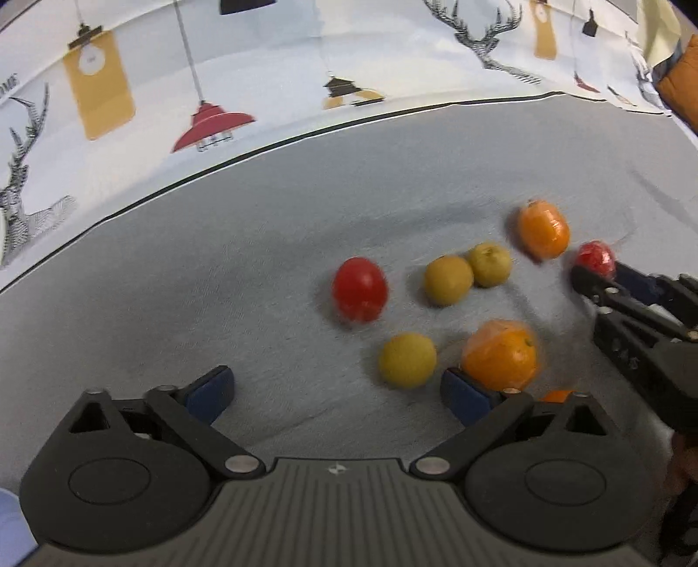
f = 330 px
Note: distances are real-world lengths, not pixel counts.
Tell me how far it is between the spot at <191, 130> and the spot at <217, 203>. 113 mm
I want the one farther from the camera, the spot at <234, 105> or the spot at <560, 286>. the spot at <234, 105>
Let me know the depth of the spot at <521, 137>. 245 mm
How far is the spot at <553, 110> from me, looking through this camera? 278 mm
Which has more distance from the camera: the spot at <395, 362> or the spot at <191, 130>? the spot at <191, 130>
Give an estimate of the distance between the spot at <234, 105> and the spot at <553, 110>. 355 mm
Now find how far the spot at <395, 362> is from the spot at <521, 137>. 251 mm
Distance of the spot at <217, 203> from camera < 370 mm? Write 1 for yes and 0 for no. 1
